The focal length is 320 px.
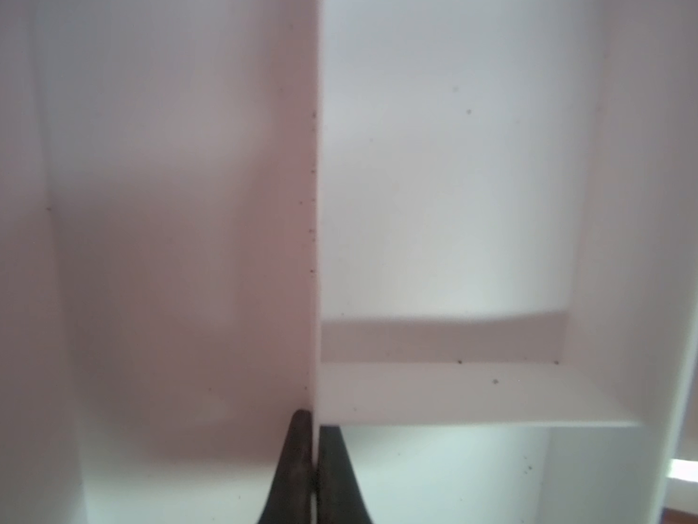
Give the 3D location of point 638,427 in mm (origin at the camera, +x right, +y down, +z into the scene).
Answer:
(70, 38, 87)

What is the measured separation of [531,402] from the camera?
3.50 inches

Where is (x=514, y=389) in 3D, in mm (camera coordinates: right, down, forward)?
(44, 32, 92)

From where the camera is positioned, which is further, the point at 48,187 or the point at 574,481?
the point at 574,481

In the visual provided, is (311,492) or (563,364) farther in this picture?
(563,364)

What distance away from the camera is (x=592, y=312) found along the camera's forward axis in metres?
0.093

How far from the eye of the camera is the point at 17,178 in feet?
0.232

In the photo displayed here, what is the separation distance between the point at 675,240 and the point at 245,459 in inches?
5.01

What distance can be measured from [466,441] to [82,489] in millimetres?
128

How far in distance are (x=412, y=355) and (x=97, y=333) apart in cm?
9.3

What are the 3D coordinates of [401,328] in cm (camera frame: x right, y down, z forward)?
(1.5, 1.8, 9.5)

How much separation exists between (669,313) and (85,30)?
151mm

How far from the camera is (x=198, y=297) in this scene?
0.293 ft

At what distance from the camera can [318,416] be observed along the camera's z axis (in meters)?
0.081

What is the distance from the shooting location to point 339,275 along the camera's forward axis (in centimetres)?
9.1

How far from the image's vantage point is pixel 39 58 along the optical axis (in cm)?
6.9

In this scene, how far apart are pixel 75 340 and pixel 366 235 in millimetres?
90

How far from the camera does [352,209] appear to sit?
0.283 feet

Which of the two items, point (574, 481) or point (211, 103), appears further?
point (574, 481)

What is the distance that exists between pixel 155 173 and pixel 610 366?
0.129 meters

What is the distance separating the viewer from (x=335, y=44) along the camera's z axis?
0.077 m
